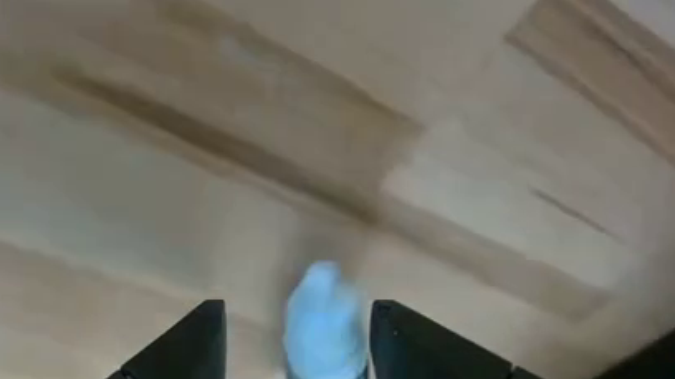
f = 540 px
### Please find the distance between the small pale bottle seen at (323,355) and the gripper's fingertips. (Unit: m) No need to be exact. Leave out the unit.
0.01

